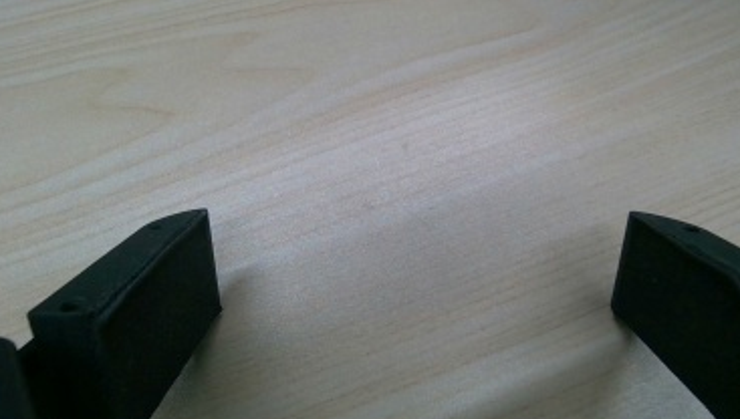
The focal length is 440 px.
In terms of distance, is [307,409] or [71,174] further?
[71,174]

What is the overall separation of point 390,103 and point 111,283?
112 mm

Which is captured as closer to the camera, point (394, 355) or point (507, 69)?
point (394, 355)

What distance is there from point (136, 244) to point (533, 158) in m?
0.120

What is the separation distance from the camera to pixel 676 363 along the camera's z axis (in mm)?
82

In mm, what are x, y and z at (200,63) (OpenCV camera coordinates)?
(-65, -56, 167)

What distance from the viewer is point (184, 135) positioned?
0.500ft

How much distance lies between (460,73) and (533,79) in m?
0.027

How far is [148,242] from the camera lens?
0.263 feet

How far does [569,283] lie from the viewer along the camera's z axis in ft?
0.420

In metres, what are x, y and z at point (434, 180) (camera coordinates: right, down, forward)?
(0.021, -0.010, 0.144)

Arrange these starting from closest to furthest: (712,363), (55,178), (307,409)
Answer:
1. (712,363)
2. (307,409)
3. (55,178)

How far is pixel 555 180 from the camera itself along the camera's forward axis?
143 mm

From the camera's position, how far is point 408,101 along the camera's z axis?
0.157 m

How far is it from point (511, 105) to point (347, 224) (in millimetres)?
74

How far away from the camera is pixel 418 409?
11.4cm

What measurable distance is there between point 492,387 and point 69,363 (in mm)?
96

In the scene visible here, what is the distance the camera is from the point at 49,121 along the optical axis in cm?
15.6

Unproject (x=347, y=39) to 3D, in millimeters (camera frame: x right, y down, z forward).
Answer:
(-9, -67, 171)

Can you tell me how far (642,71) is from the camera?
16.4 cm

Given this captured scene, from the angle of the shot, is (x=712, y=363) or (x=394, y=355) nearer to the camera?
(x=712, y=363)

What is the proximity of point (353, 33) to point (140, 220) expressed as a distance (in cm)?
10.5

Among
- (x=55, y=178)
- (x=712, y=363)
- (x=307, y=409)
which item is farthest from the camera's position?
(x=55, y=178)
